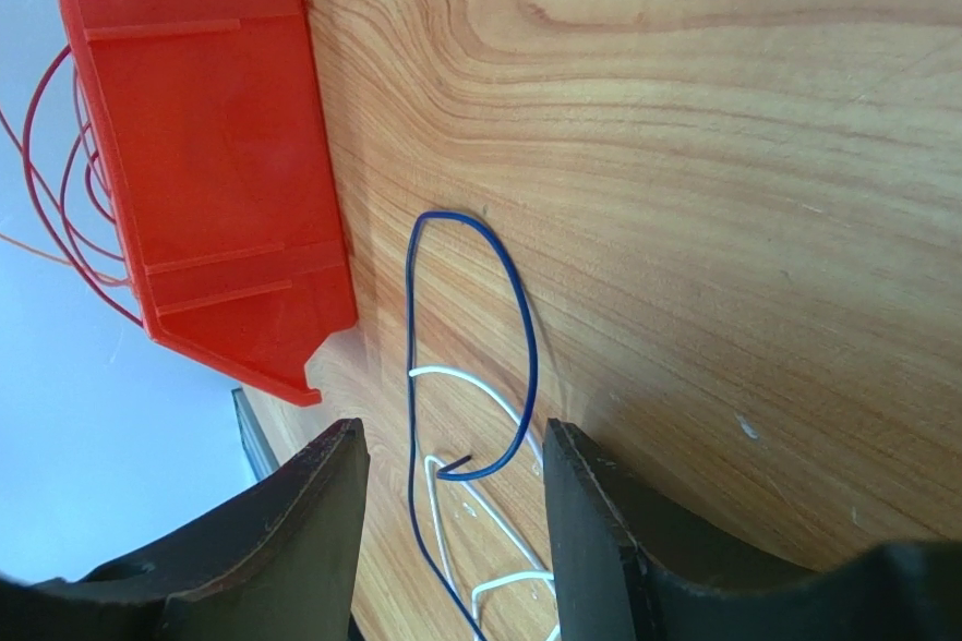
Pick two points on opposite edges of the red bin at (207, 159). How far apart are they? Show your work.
Actual span ≈ 7.9 cm
Opposite edges: (107, 195), (328, 158)
Span in the image = √((328 − 107)² + (195 − 158)²) = 224 px
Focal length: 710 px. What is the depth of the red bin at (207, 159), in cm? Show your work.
Depth = focal length × actual span ÷ span in the image = 710 × 7.9 ÷ 224 = 25.0 cm
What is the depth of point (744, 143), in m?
0.096
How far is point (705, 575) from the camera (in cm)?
6.5
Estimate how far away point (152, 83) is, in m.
0.234
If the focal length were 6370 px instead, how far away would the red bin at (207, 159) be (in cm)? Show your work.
Depth = focal length × actual span ÷ span in the image = 6370 × 7.9 ÷ 224 = 224.7 cm
